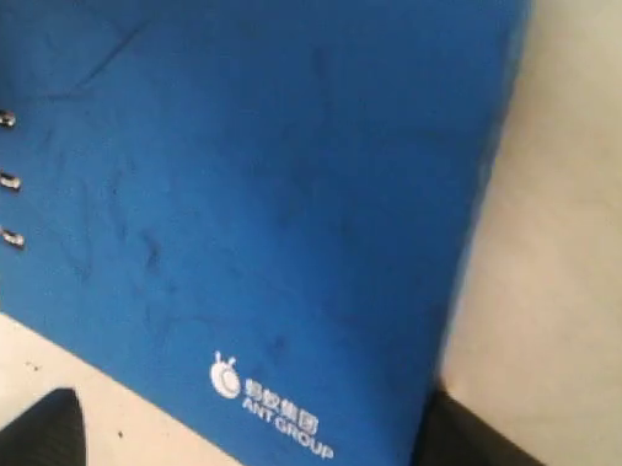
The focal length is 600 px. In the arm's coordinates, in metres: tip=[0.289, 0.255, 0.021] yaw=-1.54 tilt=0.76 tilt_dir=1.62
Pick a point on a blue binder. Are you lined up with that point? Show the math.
Blue binder: at (235, 186)
Where the gripper would land if lowered vertically: (297, 404)
Gap right in the picture ≈ -0.016 m
Gap up in the picture ≈ 0.045 m
Picture right, in the arm's axes = (cos(yaw), sin(yaw)) = (cos(-1.54), sin(-1.54)) = (0.031, -1.000)
Picture up, in the arm's axes = (-sin(yaw), cos(yaw)) = (1.000, 0.031)
Move = gap right × picture right + gap up × picture up = -0.016 × (0.031, -1.000) + 0.045 × (1.000, 0.031) = (0.045, 0.017) m
Target = tip + move = (0.289, 0.255) + (0.045, 0.017) = (0.334, 0.272) m
Length of the move = √(0.045² + 0.017²) = 0.048 m
Lined up (within 0.02 m)? 0.048 ≥ 0.02, so no
